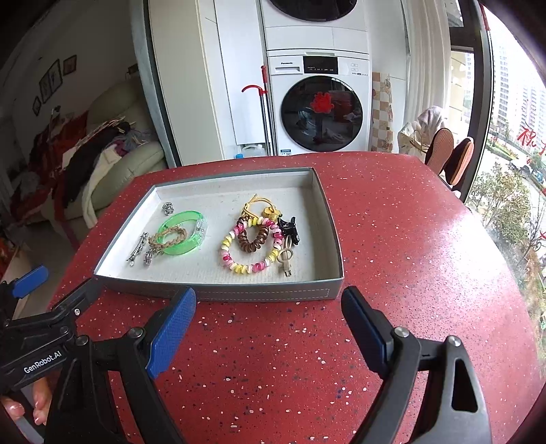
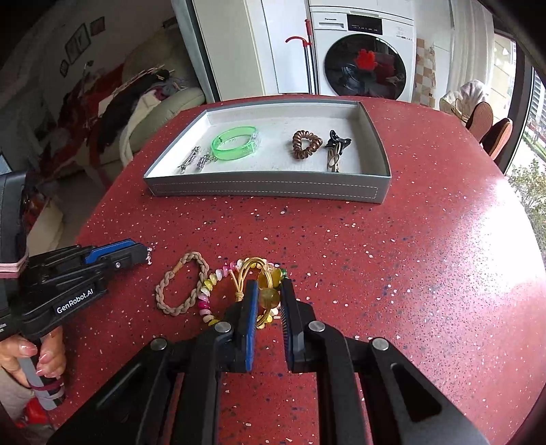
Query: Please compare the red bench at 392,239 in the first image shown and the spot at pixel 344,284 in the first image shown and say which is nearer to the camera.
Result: spot at pixel 344,284 in the first image shown
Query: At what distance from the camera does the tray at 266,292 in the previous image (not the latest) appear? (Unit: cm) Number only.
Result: 18.1
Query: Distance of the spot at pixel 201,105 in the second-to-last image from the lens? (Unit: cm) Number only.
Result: 84.5
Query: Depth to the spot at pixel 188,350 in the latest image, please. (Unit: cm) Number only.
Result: 6.6
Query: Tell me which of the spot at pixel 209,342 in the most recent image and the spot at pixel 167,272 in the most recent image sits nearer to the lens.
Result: spot at pixel 209,342 in the most recent image
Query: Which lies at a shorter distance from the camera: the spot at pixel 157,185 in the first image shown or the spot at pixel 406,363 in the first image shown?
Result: spot at pixel 406,363 in the first image shown
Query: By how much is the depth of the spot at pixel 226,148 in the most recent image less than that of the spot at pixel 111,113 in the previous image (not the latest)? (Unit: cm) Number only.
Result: 76.7
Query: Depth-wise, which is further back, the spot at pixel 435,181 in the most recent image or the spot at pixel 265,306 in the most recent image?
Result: spot at pixel 435,181 in the most recent image
